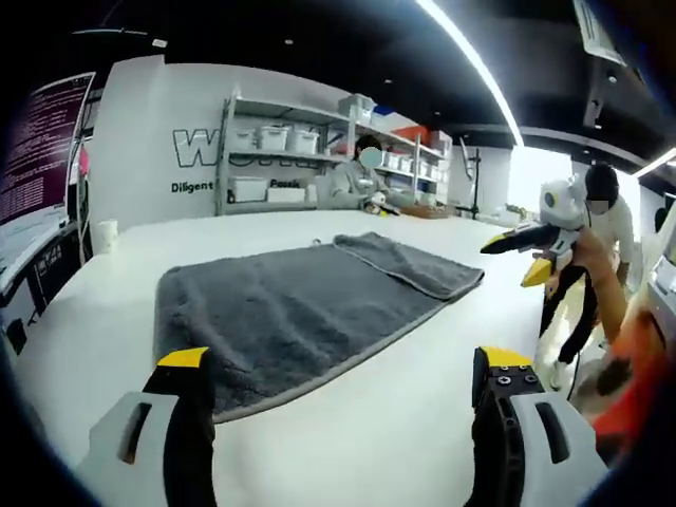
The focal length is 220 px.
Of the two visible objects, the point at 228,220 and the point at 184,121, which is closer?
the point at 228,220

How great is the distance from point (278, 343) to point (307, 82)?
11.594ft

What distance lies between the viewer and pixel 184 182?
2.012m

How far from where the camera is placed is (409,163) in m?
3.483

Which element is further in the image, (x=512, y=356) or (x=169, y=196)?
(x=169, y=196)

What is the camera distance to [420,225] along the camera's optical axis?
1046mm

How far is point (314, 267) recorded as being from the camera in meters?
0.389

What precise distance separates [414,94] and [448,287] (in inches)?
157.66

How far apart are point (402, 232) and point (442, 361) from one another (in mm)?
656

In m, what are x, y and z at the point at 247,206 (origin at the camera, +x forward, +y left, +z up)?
(2.173, 0.991, 0.490)

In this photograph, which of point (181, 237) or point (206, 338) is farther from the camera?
point (181, 237)

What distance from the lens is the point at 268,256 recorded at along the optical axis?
430 millimetres

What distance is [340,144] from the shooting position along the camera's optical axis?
121.12 inches

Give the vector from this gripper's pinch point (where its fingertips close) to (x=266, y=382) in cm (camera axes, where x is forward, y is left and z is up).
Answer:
(2.0, 5.5, -4.9)

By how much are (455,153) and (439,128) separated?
1023mm

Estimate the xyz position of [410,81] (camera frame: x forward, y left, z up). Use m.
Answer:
(2.601, -1.055, 2.650)

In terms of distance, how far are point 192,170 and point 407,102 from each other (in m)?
3.682

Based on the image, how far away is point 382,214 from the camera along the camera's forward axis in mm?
1299

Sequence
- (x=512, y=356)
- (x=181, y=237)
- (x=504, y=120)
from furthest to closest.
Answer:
1. (x=504, y=120)
2. (x=181, y=237)
3. (x=512, y=356)

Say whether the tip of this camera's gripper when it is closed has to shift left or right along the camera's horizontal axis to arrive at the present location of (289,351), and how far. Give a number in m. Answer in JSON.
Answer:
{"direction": "left", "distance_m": 0.044}

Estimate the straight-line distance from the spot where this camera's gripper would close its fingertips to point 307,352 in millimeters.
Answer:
77

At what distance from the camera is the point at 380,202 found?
144.0 cm

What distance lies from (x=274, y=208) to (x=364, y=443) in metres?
2.664

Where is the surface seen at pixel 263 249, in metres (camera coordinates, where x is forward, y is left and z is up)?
(0.487, 0.178, 0.008)

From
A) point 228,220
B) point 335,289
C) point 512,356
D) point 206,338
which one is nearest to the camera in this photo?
point 512,356

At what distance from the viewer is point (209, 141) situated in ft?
6.752

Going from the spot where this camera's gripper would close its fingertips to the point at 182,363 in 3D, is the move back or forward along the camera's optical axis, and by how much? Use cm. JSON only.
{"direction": "back", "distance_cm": 5.1}
